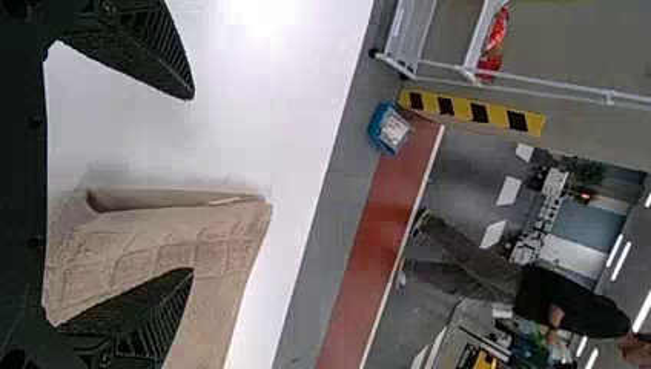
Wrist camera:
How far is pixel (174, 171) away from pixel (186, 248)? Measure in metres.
Approximately 0.07 metres.

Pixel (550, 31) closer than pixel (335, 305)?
Yep.

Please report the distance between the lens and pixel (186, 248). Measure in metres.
Approximately 0.28 metres.

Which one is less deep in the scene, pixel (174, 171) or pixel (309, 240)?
Pixel (174, 171).

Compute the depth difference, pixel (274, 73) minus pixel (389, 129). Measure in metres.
Approximately -1.61 metres.

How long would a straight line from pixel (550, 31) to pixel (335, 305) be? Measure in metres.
Approximately 2.05 metres.

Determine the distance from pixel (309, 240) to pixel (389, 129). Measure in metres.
Approximately 0.77 metres.

